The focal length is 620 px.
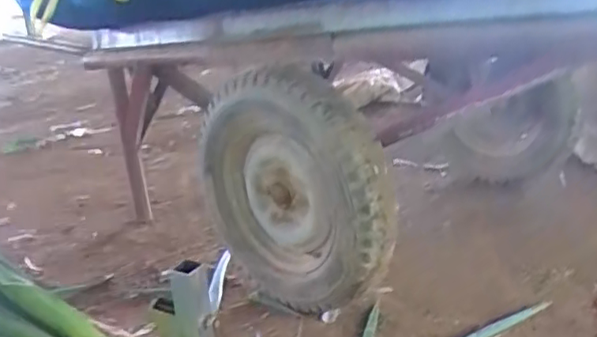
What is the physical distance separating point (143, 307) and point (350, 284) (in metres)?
0.542

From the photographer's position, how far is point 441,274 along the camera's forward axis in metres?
1.443

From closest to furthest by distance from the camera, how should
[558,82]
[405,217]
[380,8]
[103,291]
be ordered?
[380,8] → [103,291] → [558,82] → [405,217]

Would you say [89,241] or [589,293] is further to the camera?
[89,241]

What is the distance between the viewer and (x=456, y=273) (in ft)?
4.712

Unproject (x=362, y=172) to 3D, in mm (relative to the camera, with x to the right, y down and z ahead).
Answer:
(112, 8, 1075)

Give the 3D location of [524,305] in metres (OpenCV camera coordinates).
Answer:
(0.463, 0.280, 1.261)

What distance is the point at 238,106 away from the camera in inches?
49.00

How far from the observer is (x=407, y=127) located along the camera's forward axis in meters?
1.168

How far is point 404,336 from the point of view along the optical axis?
1.215 meters

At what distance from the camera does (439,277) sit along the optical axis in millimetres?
1435

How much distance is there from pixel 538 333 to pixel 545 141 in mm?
742

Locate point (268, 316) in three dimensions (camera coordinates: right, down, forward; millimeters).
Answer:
(-64, 312, 1307)

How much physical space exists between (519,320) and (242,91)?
2.337ft

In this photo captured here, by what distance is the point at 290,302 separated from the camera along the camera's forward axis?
1281 millimetres

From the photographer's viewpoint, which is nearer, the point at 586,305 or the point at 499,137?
the point at 586,305

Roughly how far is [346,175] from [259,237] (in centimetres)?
48.2

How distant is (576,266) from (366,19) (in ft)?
2.457

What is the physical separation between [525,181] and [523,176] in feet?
0.066

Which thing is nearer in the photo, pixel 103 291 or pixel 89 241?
pixel 103 291

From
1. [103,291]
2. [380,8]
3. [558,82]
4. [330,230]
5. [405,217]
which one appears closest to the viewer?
[380,8]

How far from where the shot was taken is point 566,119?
1.656 meters

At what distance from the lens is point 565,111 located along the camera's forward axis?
1629 millimetres
